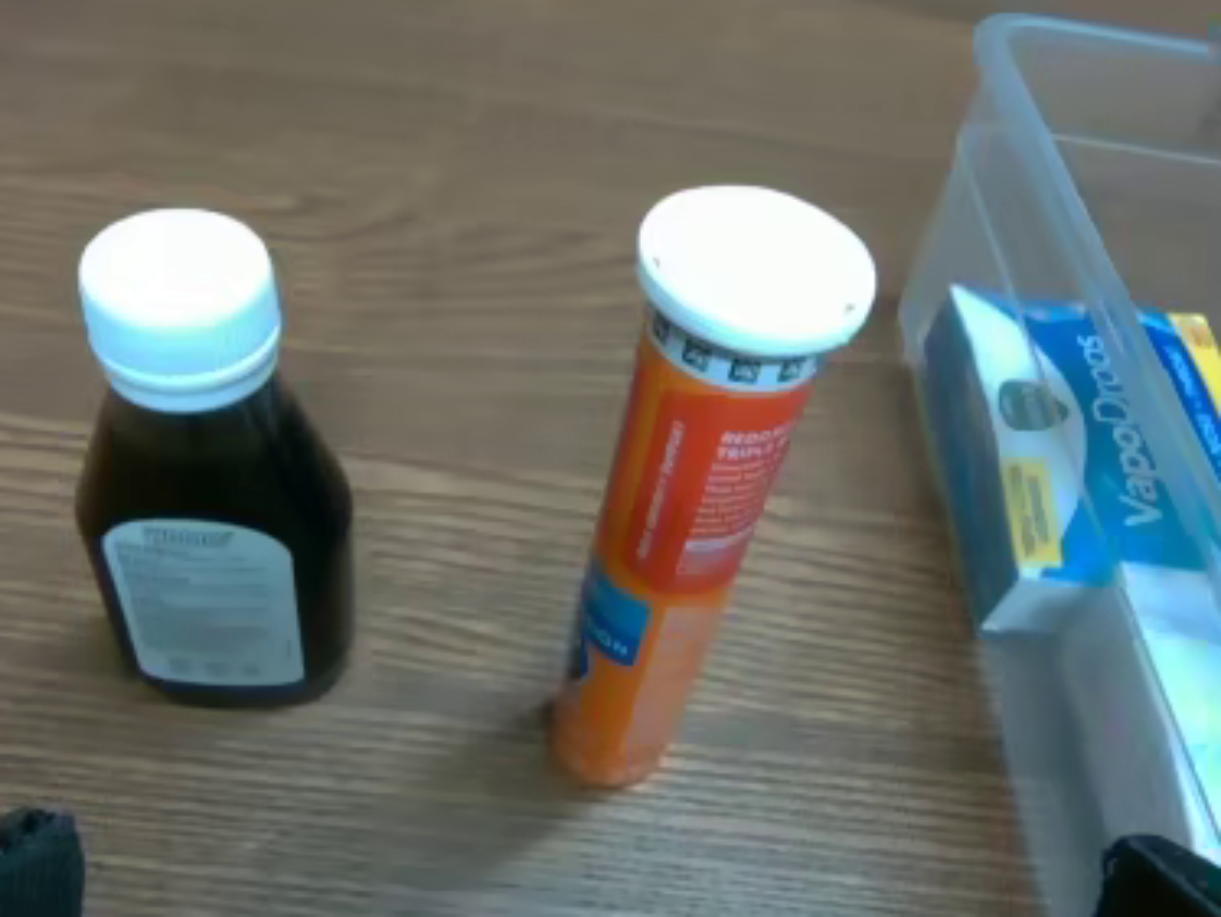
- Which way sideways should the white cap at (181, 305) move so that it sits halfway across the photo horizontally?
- right
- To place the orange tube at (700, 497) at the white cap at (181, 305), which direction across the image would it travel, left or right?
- left
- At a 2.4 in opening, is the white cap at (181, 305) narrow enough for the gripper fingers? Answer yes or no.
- yes
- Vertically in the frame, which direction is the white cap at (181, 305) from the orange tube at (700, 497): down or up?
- up
